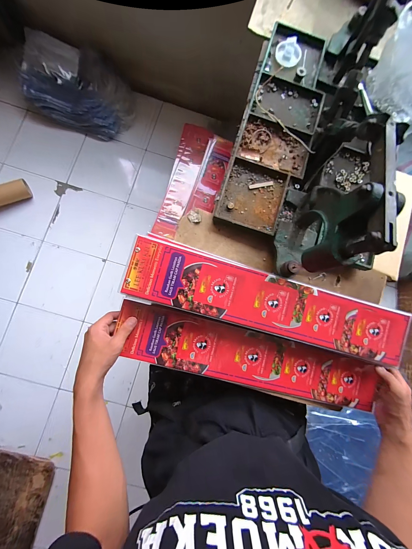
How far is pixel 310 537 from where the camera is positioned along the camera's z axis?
0.196 meters

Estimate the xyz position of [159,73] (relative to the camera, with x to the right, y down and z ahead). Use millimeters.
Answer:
(-247, -1064, 1203)

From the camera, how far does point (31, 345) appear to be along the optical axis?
1144mm

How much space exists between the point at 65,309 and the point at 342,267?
1241 mm

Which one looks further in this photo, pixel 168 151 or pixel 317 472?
pixel 168 151

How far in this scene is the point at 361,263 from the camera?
49.4cm

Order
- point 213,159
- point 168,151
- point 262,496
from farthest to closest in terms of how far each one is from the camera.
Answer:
point 168,151, point 213,159, point 262,496

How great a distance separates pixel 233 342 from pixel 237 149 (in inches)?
16.51

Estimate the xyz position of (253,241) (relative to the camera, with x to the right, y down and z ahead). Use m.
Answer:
(0.104, -0.071, 0.492)

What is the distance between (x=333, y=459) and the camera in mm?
1140

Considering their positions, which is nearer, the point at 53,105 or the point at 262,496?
the point at 262,496

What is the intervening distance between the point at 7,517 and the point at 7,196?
1.519m

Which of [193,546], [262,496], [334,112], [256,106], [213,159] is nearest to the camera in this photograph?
[193,546]

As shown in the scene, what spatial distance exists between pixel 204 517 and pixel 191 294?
0.289 m

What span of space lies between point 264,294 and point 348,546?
320 millimetres

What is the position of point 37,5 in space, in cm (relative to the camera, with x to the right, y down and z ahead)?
(-80.2, -128.1, 108.2)

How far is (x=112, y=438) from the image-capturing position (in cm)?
37.4

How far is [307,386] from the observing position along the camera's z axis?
490 mm

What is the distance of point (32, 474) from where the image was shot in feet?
3.415

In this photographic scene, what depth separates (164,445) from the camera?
1.499 feet

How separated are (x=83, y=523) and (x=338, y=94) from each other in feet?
2.684

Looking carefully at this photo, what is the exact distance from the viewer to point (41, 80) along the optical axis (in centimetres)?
119.7

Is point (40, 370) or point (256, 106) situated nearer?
point (256, 106)
